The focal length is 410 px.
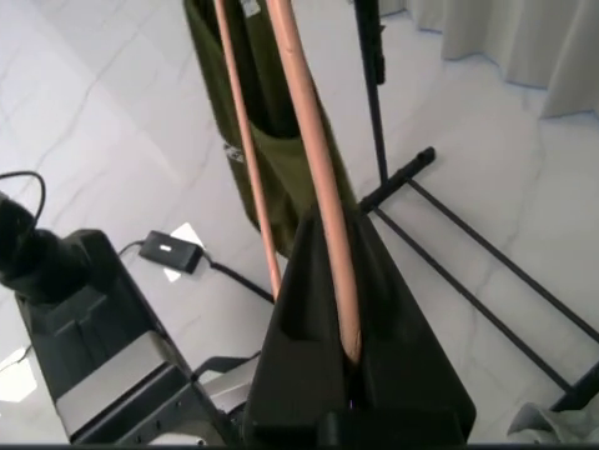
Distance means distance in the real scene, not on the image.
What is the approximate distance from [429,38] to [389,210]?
767 mm

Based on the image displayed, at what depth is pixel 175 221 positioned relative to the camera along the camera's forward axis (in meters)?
1.430

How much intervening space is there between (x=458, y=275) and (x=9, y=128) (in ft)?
6.903

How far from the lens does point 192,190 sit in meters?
1.476

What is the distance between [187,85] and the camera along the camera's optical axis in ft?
5.751

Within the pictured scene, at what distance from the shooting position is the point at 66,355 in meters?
0.505

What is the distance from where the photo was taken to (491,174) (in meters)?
1.228

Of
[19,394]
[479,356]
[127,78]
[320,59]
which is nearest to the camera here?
[479,356]

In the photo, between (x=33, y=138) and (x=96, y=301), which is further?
(x=33, y=138)

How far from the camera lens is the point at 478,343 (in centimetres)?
102.8

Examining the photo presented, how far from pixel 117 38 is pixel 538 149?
2007mm

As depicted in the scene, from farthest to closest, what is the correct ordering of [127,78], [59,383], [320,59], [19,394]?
[127,78] > [320,59] > [19,394] > [59,383]

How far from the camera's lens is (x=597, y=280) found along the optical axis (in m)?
1.022

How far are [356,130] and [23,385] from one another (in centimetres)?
138.6

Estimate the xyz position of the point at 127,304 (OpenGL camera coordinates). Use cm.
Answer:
(-22.8, -10.5, -52.9)

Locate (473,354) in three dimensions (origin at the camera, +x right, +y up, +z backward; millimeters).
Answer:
(446, -331, -1019)

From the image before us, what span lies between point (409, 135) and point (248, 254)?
2.213ft

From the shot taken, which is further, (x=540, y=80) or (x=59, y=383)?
(x=540, y=80)

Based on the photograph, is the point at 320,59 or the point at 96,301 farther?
the point at 320,59

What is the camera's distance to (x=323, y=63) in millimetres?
1628

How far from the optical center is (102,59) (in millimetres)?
1993

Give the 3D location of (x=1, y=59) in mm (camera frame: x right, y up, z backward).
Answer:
(-1683, 935, -2221)

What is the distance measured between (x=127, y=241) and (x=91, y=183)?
36.6 centimetres
